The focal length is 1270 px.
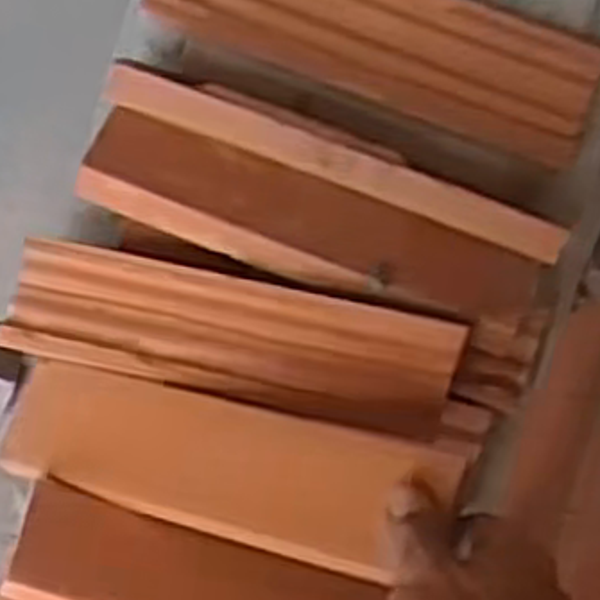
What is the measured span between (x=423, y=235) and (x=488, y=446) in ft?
0.39

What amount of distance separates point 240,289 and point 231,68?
0.13 m

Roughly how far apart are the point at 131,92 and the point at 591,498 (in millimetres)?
772

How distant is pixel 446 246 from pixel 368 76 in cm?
10.0

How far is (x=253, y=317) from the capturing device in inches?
24.94

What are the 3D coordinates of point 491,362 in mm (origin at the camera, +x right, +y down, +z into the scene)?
(100, 34, 684)

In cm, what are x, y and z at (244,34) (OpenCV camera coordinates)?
(-3.0, -13.8, 68.2)

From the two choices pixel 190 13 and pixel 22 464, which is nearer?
pixel 22 464

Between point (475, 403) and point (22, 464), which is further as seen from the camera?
point (475, 403)

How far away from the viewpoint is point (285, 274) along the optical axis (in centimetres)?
63.1

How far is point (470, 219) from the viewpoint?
25.55 inches

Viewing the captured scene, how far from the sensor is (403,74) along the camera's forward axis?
2.243 feet

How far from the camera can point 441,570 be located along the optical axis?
48.8cm

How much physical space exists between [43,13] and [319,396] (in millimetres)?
1149

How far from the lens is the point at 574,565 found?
3.979ft

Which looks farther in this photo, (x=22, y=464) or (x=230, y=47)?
(x=230, y=47)

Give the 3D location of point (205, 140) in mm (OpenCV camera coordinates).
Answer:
(-48, -80, 648)

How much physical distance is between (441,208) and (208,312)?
0.13 m

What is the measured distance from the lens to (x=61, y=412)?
61.0 centimetres

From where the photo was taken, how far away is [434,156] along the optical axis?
0.69 meters

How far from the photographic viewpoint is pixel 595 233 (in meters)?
1.11
